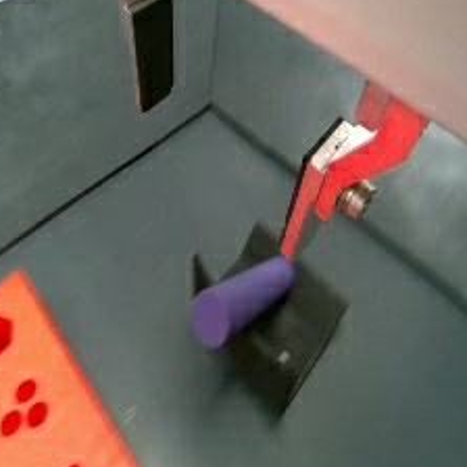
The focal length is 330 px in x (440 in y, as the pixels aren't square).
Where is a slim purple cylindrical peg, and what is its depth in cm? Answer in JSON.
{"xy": [222, 311], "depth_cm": 23.5}
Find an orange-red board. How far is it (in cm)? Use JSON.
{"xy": [13, 407], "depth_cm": 26.3}
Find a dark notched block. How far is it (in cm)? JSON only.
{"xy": [280, 370], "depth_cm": 26.8}
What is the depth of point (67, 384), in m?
0.27
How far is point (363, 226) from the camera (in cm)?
42.9
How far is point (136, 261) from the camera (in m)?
0.40
